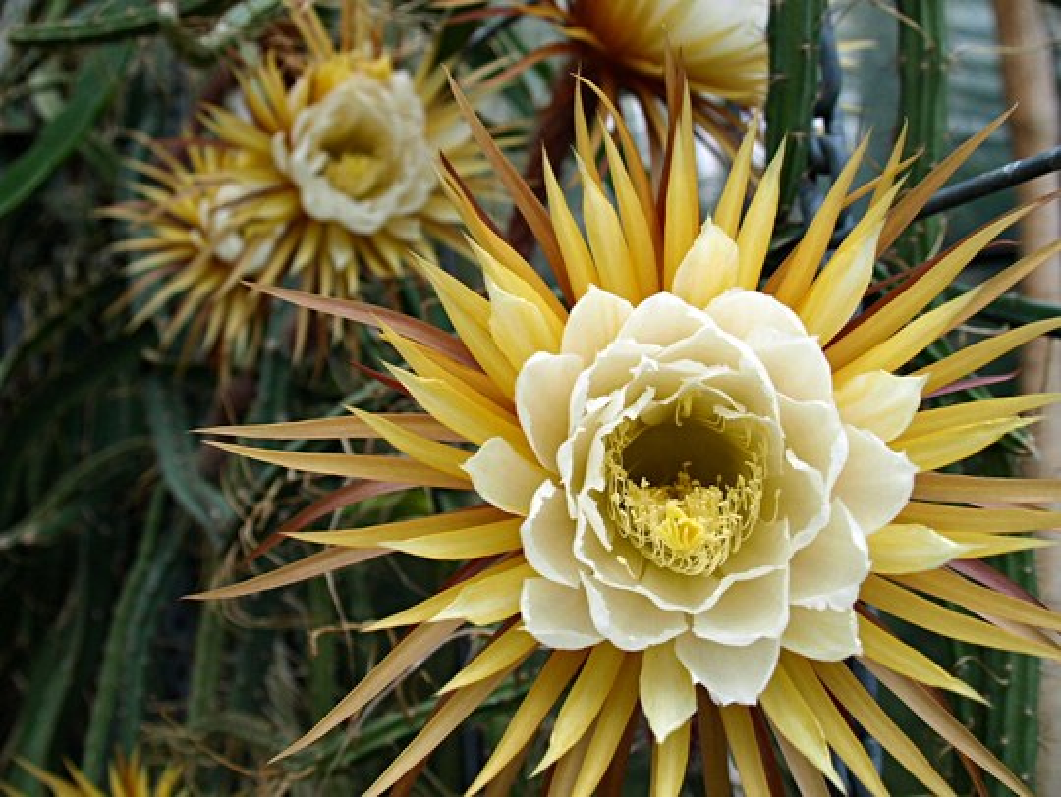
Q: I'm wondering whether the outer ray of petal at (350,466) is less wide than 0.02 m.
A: Yes
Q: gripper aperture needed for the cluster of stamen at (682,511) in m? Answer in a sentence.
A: To grasp the cluster of stamen at (682,511), the gripper must open about 0.051 m.
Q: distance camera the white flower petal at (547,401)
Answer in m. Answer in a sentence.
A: Seen from the camera, the white flower petal at (547,401) lies at a depth of 0.647 m.
